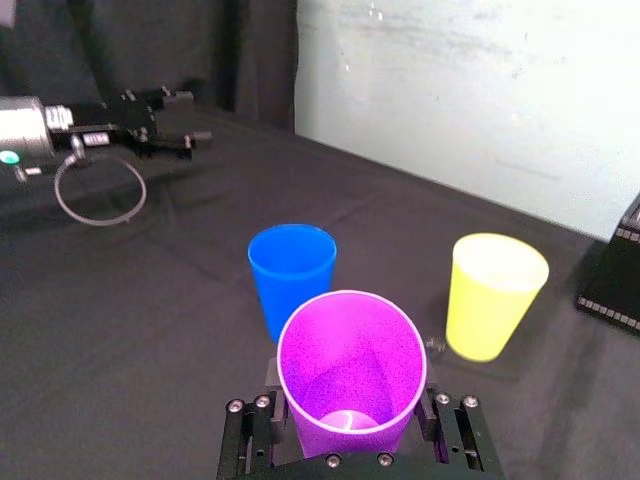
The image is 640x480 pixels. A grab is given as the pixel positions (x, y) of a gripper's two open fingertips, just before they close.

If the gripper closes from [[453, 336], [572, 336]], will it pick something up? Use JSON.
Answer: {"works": false, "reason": "slips"}

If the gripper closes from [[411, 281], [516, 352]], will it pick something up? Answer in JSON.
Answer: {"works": false, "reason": "slips"}

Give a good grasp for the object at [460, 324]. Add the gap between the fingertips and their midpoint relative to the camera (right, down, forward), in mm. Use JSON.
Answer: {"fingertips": [[433, 273], [550, 312]], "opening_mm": 85, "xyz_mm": [122, 34, 291]}

